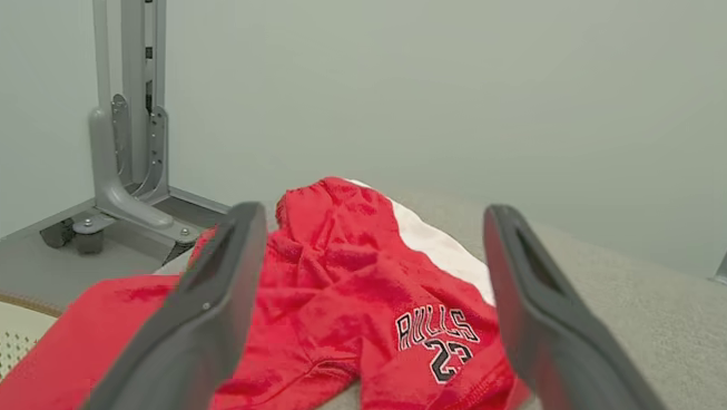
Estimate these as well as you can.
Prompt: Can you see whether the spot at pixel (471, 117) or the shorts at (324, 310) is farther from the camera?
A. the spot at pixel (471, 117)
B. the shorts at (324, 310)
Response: A

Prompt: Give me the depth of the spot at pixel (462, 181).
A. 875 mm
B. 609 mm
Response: A

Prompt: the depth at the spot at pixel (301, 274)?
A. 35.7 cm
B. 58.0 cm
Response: A

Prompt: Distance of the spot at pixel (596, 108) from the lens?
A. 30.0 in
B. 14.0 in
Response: A

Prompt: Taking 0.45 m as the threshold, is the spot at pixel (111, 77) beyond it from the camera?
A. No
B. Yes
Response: B

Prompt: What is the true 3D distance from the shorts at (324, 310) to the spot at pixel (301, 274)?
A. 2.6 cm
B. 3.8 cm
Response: B

